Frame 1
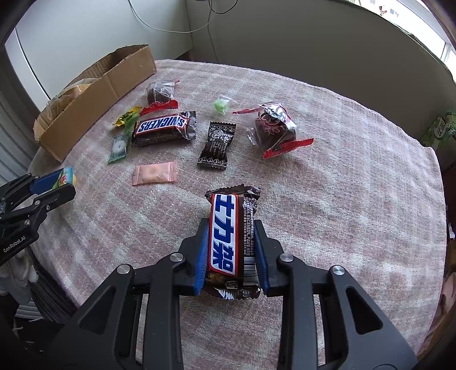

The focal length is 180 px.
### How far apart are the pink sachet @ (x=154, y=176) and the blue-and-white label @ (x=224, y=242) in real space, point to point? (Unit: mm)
100 mm

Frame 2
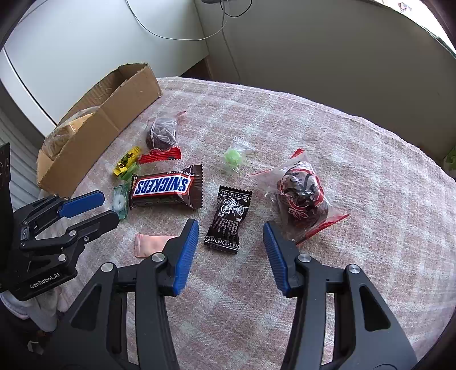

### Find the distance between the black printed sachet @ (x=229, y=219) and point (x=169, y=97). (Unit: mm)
216 mm

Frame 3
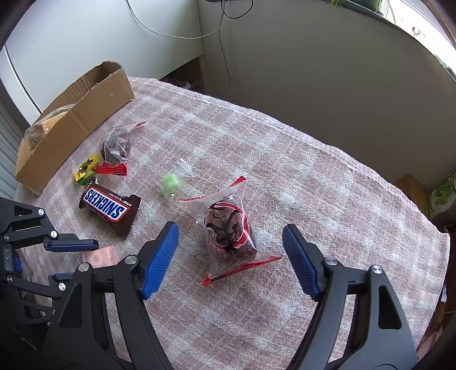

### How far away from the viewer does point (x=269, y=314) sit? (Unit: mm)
101 mm

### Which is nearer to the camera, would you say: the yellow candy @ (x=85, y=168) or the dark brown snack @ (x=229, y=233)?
the dark brown snack

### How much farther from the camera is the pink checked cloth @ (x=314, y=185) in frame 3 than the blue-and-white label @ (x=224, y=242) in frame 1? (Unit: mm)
52 mm

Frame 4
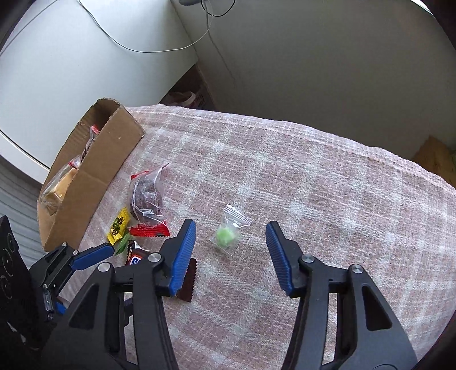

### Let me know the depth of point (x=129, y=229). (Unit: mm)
157 mm

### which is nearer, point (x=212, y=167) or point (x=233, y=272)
point (x=233, y=272)

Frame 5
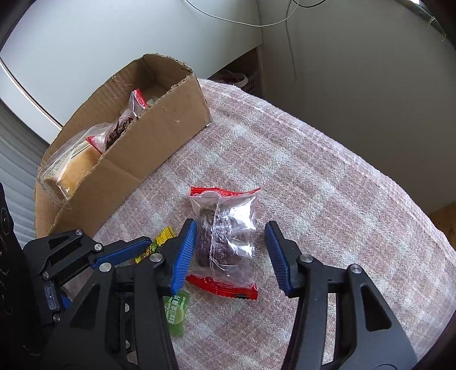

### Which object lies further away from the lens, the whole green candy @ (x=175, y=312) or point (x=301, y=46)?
point (x=301, y=46)

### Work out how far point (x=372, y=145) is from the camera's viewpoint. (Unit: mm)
441 mm

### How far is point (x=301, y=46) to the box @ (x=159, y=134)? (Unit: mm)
509 mm

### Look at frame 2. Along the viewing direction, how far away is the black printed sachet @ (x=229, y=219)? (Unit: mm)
133 mm

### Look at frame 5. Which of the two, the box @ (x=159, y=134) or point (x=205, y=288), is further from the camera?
the box @ (x=159, y=134)

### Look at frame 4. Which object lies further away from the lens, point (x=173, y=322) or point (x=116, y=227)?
point (x=116, y=227)

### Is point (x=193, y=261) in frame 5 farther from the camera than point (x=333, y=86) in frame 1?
no

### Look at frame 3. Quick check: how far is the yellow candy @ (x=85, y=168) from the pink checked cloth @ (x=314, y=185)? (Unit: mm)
260 mm

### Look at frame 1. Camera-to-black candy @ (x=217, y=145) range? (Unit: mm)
163 mm

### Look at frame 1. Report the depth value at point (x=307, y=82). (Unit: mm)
543 mm

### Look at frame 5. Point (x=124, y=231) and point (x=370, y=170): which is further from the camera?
point (x=124, y=231)

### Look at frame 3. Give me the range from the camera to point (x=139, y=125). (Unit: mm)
202 mm

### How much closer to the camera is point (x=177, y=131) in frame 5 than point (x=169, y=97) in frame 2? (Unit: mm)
92 mm

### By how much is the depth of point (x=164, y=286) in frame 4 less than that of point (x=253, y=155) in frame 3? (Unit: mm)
105 mm

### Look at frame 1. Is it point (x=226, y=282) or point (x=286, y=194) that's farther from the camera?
point (x=286, y=194)

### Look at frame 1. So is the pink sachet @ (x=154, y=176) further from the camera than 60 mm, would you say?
yes

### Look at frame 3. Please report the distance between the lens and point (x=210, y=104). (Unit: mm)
210 mm

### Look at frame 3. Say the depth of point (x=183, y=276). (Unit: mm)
119 mm

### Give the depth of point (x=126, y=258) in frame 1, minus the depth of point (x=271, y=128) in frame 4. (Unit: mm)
-53 mm

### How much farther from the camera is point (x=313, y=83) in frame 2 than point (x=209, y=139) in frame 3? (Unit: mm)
307 mm

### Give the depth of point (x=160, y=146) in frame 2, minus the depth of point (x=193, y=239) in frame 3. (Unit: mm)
35 mm

